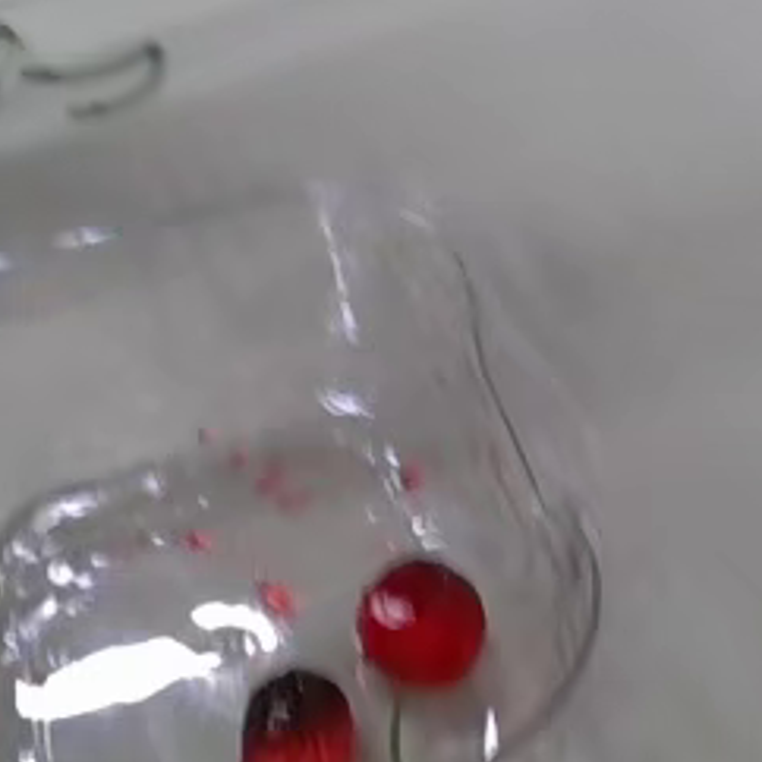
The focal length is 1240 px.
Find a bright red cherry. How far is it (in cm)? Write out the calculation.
Pixel: (420, 628)
Edge pixels: (360, 625), (486, 625)
Apparent span = 486 - 360 = 126 px
Actual span ≈ 2.9 cm
Depth = focal length × actual span / apparent span = 1240 × 2.9 / 126 = 28.5 cm
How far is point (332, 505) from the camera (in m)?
0.332
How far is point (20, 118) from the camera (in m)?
0.441
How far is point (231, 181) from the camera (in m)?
0.408
